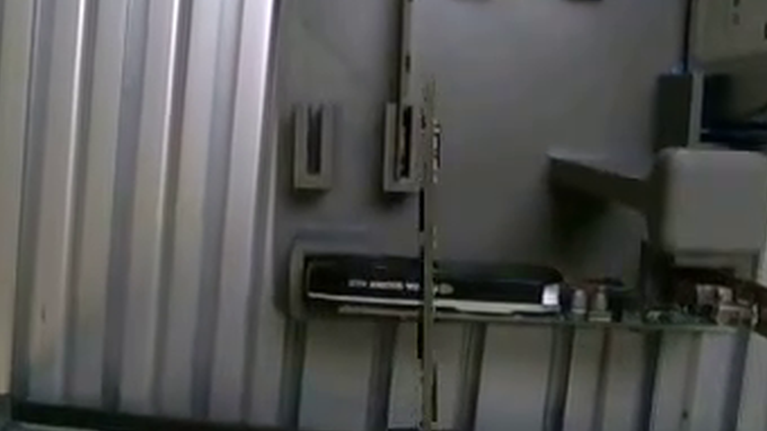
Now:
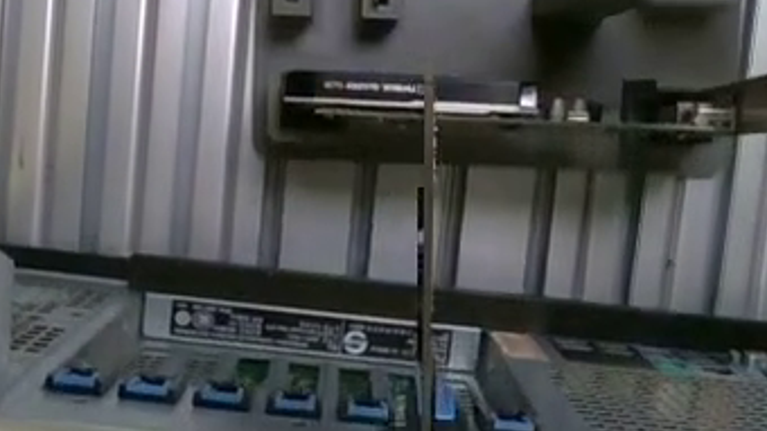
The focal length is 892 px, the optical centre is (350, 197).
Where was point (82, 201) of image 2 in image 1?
[104, 353]
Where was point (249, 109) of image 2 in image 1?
[270, 269]
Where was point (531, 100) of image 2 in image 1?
[553, 297]
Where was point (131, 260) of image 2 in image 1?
[154, 421]
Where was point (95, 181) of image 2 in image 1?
[117, 338]
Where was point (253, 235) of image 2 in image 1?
[273, 391]
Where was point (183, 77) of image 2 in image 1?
[204, 236]
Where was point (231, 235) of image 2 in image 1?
[251, 391]
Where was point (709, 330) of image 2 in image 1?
out of view
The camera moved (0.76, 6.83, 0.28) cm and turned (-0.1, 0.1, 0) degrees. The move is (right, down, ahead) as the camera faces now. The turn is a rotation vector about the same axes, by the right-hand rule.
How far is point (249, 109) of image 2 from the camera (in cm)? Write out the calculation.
In image 1: (270, 269)
Lens distortion: small
Corrected for the turn = (270, 269) rotated by (0.1, -0.1, 0) degrees = (268, 267)
Shift in y = 267 − 109 = 158 px
Pixels from centre = 267 − 197 = 70 px
Depth = (focal length × move down − pixels from centre × move ahead) / shift = (892 × 6.83 − 70 × 0.28) / 158 = (6092.36 − 19.6) / 158 = 6072.76 / 158 = 38.4 cm
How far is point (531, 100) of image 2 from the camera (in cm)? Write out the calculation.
In image 1: (553, 297)
Lens distortion: small
Corrected for the turn = (553, 297) rotated by (0.1, -0.1, 0) degrees = (551, 295)
Shift in y = 295 − 100 = 195 px
Pixels from centre = 295 − 197 = 98 px
Depth = (focal length × move down − pixels from centre × move ahead) / shift = (892 × 6.83 − 98 × 0.28) / 195 = (6092.36 − 27.44) / 195 = 6064.92 / 195 = 31.1 cm
